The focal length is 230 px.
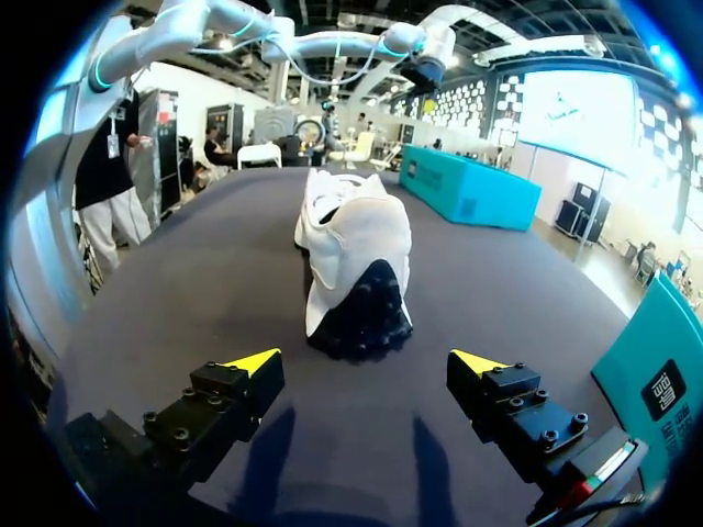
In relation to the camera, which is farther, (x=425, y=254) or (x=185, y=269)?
(x=425, y=254)

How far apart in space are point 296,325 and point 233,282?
102 millimetres

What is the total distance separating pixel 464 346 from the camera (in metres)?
0.199

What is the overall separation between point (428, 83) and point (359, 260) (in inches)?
24.64

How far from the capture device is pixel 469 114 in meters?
5.029

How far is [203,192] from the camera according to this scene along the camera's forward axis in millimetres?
518

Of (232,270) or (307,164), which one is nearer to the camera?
(232,270)

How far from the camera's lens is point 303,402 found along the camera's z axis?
140mm

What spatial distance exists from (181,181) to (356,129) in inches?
164.56

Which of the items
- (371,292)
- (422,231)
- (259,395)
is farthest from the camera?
(422,231)

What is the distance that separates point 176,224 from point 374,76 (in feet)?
24.450

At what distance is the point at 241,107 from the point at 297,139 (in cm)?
302.6

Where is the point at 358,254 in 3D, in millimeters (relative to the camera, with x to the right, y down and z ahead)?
(-5, -10, 143)

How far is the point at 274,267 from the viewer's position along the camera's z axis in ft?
0.883

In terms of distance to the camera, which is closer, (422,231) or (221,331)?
(221,331)

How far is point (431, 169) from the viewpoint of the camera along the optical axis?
0.548 meters

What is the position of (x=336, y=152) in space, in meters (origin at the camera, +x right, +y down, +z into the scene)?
(-0.423, -1.655, 2.932)

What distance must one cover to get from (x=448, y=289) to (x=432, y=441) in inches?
7.41

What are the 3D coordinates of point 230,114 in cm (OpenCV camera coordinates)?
(-277.1, -315.0, 328.9)

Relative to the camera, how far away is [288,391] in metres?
0.145

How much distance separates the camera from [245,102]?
13.031 feet

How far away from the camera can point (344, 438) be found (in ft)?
0.398

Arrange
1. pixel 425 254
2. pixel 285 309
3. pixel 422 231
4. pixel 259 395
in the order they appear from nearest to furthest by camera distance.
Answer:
pixel 259 395 < pixel 285 309 < pixel 425 254 < pixel 422 231
